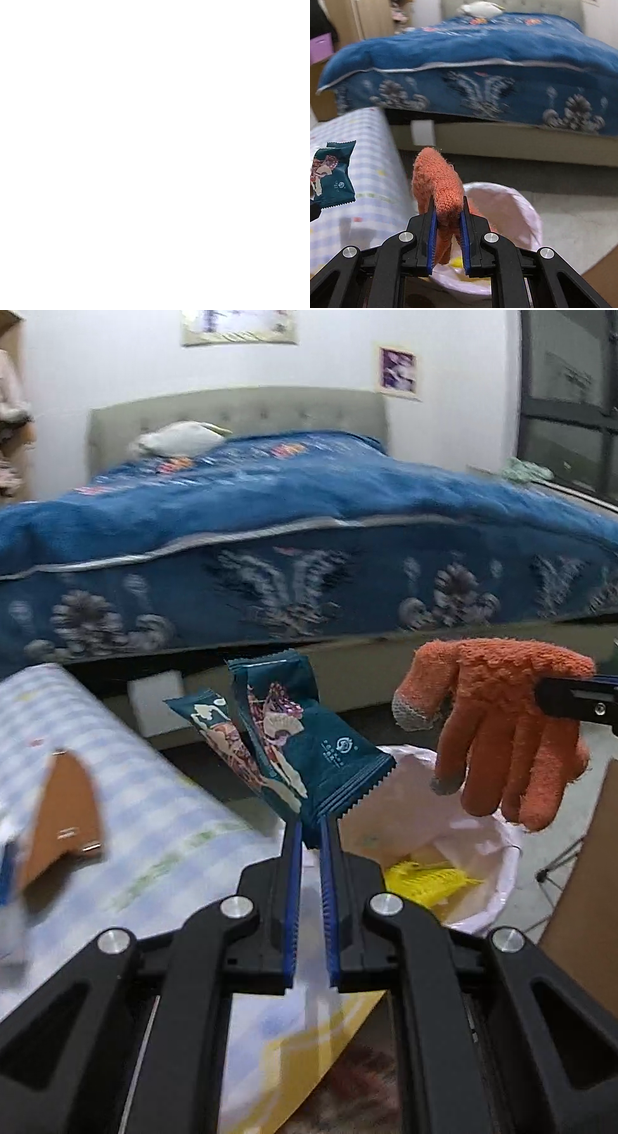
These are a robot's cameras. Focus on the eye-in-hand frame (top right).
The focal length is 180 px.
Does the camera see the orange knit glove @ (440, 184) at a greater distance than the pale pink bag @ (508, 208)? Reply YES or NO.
NO
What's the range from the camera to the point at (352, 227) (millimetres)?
Roughly 212 millimetres from the viewpoint.
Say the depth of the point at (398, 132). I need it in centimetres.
About 68.7 centimetres.
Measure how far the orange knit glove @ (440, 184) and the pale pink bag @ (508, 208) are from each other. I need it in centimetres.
About 36.6 centimetres.
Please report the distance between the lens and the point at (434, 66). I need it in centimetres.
Close to 46.2 centimetres.
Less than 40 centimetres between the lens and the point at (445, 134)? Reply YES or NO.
NO
